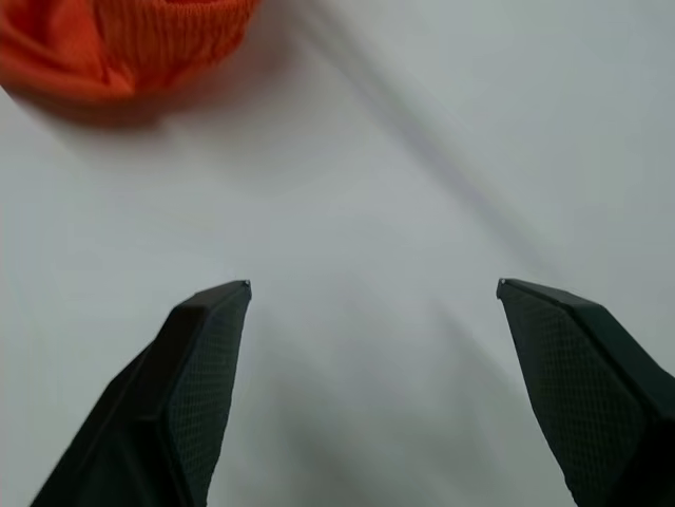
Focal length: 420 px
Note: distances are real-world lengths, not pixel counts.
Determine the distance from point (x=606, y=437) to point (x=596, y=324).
Around 18 mm.
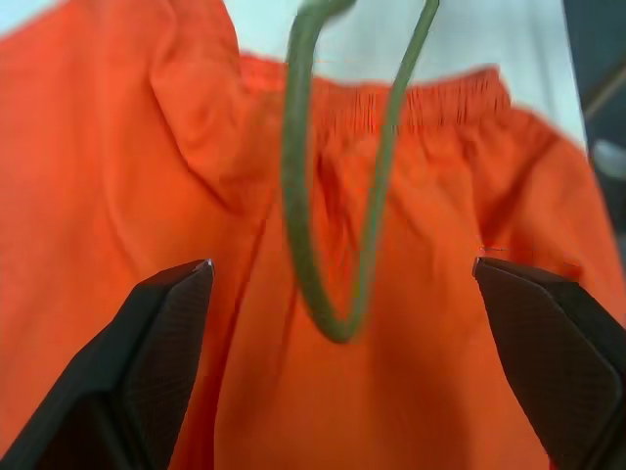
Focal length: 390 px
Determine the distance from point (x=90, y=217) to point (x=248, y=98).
Around 96 mm.
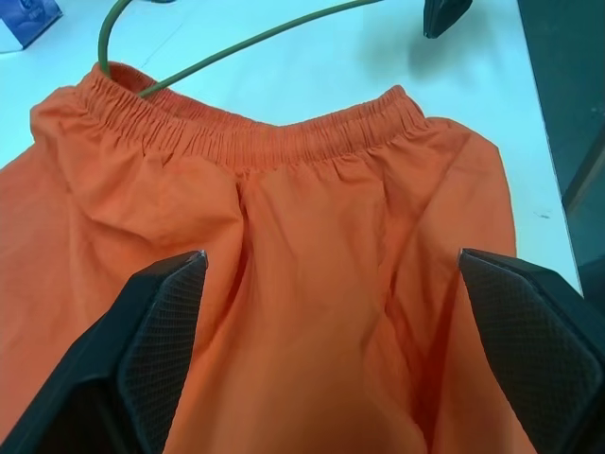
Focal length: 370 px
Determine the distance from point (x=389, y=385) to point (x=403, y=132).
Around 132 mm.
